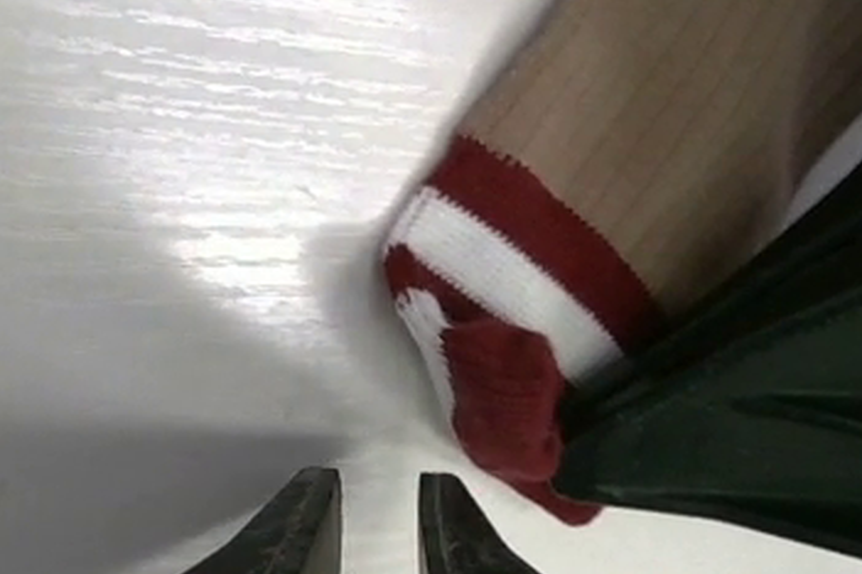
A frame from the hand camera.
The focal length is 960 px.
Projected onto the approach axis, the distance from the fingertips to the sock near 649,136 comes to 5.1 centimeters.
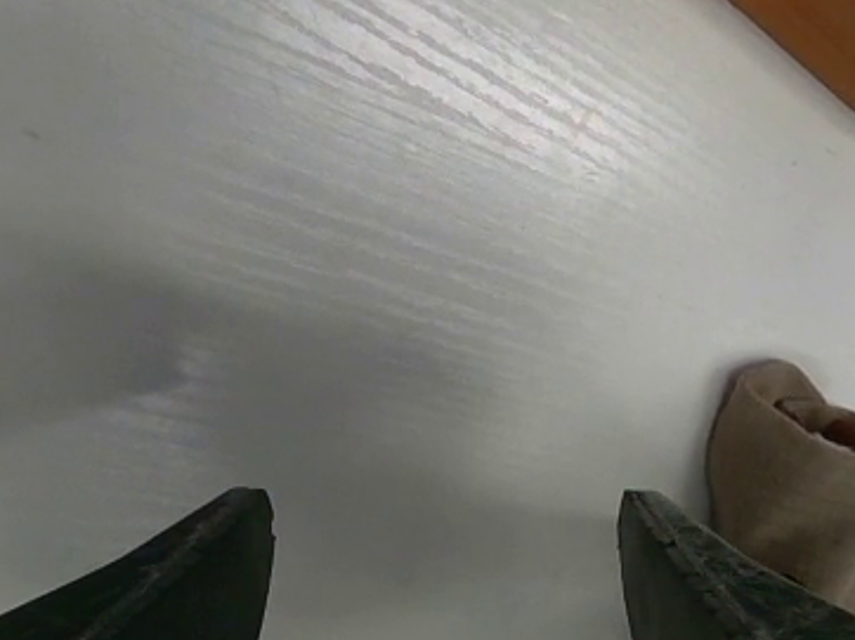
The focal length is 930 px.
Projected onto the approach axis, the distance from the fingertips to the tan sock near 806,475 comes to 4.9 centimeters.
